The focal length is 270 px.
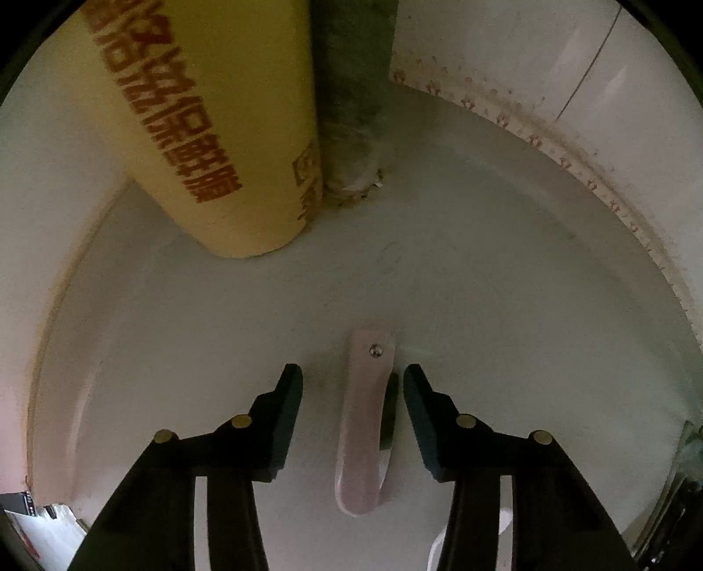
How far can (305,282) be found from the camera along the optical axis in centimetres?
13.5

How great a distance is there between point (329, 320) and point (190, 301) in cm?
7.8

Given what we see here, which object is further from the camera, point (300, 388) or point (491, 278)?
point (491, 278)

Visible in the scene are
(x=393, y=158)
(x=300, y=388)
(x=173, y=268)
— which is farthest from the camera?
(x=393, y=158)

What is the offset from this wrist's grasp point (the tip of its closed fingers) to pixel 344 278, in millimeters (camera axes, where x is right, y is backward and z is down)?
(-4, -6, -47)

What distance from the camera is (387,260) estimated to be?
140mm

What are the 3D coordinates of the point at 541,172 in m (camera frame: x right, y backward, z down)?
(0.139, -0.147, -0.095)

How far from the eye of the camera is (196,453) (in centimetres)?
5.9

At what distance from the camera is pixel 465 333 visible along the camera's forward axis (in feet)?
0.432

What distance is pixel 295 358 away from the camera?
126mm

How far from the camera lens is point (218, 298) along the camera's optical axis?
0.131m

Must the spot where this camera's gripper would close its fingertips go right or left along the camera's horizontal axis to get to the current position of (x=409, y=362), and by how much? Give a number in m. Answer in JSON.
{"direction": "right", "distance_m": 0.028}

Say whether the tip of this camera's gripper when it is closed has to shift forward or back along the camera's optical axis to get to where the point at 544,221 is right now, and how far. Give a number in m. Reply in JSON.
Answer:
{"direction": "forward", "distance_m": 0.022}

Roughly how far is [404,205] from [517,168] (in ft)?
0.330

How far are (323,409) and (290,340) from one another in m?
0.037

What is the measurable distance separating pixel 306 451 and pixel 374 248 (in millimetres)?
108

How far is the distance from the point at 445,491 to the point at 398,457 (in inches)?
1.36

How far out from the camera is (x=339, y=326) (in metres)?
0.131

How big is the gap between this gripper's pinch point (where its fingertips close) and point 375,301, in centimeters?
3.7

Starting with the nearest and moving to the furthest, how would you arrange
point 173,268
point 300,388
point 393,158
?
point 300,388 < point 173,268 < point 393,158

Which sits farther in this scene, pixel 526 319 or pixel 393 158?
pixel 393 158

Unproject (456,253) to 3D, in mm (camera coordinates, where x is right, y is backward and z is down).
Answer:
(58, -143, -27)

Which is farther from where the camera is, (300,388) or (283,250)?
(283,250)

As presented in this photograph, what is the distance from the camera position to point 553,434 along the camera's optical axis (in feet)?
0.384

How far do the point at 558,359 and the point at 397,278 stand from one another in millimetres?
114

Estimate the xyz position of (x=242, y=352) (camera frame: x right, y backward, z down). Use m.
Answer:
(-0.055, -0.125, 0.025)

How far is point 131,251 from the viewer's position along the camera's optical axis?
5.16 inches
